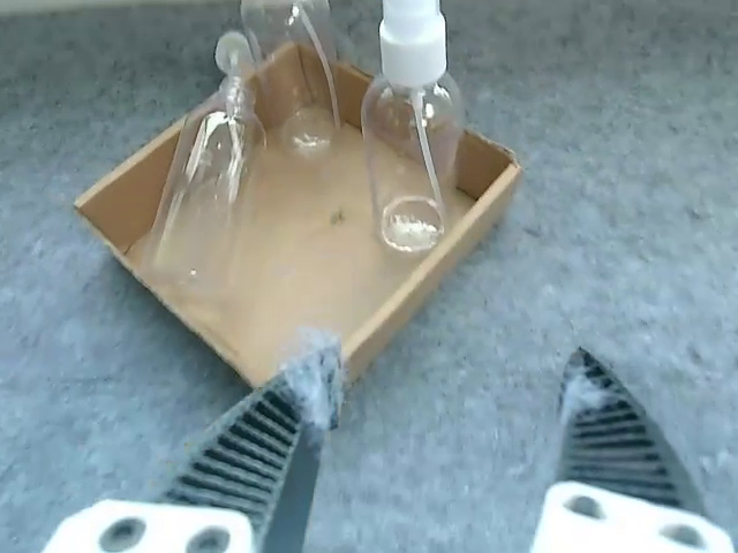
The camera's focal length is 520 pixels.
Q1. Which is further off, the spot at pixel (x=336, y=305) or the spot at pixel (x=445, y=78)?
A1. the spot at pixel (x=336, y=305)

Q2. Could you estimate how far the spot at pixel (x=460, y=495) is from the camera? (in mm)
A2. 210 mm

Q3. Can you tell if the spot at pixel (x=138, y=232) is more than 100 mm away from the camera?
A3. yes

Q4. Which is the closer of the two, the spot at pixel (x=104, y=328) or the spot at pixel (x=270, y=436)?
A4. the spot at pixel (x=270, y=436)

Q5. Give me the depth of the spot at pixel (x=394, y=417). (in mm)
A5. 227 mm

